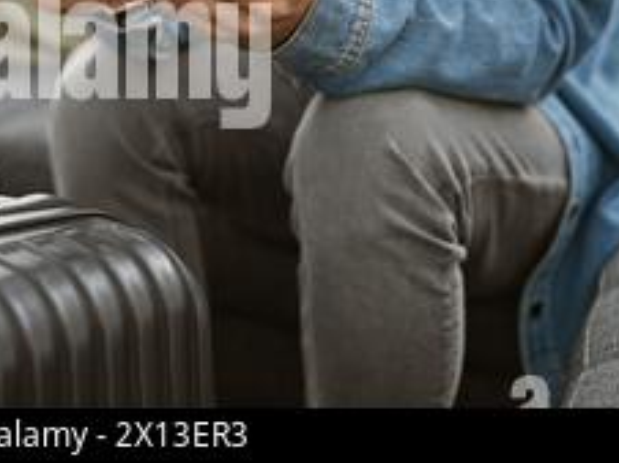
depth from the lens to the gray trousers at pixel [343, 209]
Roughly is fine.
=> Approximately 59 in.
